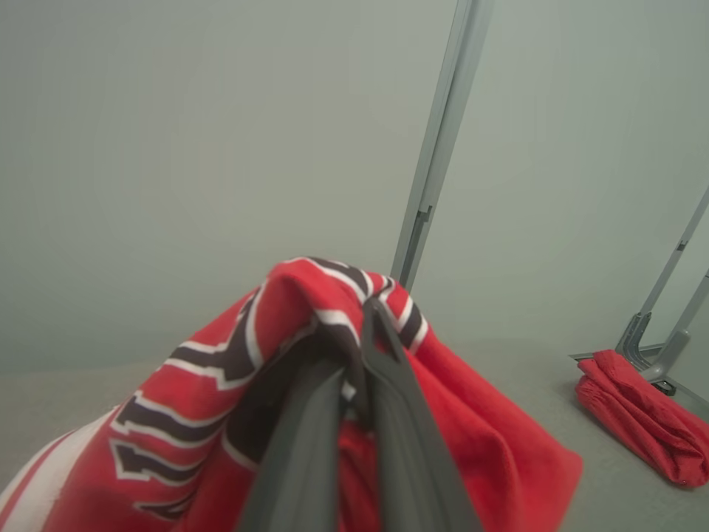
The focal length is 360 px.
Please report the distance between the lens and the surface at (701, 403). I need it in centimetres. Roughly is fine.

I'd say 100 centimetres.

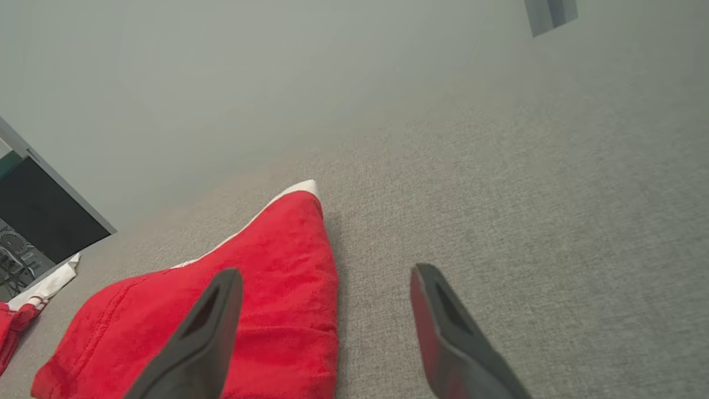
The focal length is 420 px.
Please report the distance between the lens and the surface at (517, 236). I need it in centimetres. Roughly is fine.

I'd say 21 centimetres.

